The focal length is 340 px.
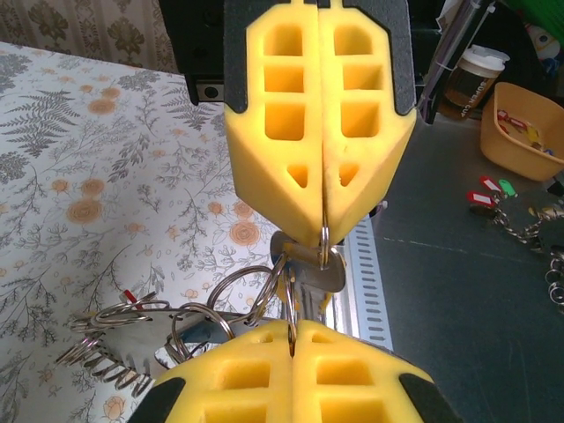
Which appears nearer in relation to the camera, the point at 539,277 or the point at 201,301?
the point at 201,301

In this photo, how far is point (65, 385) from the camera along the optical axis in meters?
0.312

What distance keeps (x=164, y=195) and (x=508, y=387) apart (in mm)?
488

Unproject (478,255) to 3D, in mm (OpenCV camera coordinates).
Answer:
(290, 65, 513)

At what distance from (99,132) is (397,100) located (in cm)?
53.9

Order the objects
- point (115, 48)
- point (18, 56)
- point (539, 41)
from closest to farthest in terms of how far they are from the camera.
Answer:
point (18, 56), point (115, 48), point (539, 41)

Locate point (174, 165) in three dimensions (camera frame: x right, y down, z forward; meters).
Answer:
(-0.163, -0.069, 0.508)

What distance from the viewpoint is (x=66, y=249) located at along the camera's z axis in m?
0.393

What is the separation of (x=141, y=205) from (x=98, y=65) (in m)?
0.348

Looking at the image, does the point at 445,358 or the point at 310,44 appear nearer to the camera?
the point at 310,44

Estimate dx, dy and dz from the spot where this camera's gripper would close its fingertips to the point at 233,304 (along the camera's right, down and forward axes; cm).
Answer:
(-6.1, 7.1, 29.9)

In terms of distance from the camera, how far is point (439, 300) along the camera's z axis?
17.75 inches

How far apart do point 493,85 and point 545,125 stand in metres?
0.154

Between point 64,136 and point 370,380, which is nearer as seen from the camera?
point 370,380

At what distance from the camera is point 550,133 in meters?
0.743

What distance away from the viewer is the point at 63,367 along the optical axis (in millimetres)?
321

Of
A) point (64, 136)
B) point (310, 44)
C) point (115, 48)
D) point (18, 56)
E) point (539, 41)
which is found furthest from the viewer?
point (539, 41)

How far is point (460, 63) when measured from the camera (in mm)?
669

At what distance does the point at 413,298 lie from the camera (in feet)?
1.461

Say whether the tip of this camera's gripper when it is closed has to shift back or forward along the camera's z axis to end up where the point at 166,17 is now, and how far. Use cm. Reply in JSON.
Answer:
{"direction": "forward", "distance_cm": 2.2}

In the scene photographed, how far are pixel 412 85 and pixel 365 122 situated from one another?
1.5cm

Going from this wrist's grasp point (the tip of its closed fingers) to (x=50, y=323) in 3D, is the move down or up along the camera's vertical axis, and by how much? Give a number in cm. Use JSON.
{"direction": "down", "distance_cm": 7.8}

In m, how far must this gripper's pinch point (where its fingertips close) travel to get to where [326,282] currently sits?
0.018

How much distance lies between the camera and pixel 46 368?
0.317 m

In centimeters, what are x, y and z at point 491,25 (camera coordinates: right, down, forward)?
(59.8, -54.2, 98.5)

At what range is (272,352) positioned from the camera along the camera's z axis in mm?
74

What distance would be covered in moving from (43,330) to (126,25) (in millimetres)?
570
